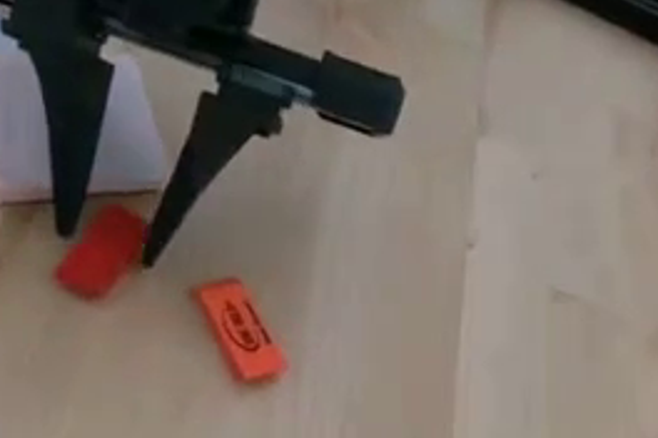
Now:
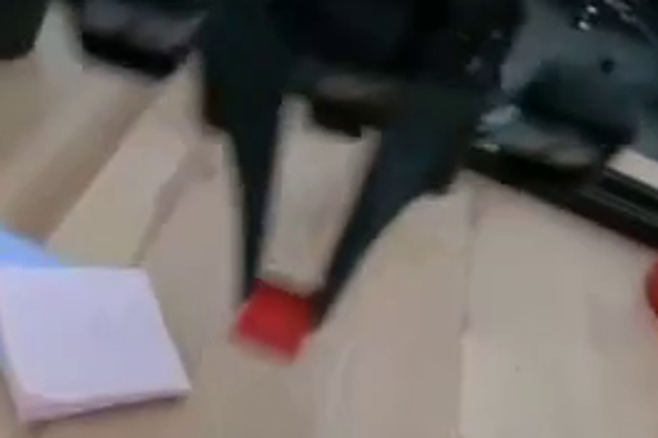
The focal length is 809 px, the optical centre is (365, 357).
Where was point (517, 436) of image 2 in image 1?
[530, 243]
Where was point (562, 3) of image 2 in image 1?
out of view
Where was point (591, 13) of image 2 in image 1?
out of view
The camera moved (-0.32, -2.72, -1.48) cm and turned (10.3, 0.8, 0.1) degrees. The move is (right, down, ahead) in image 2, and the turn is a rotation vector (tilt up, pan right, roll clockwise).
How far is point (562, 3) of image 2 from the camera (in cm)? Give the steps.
Same point in image 1: out of view, so can't triangulate
Estimated depth ≈ 382.5 cm
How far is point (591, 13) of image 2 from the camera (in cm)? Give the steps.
Same point in image 1: out of view, so can't triangulate
Estimated depth ≈ 379.3 cm
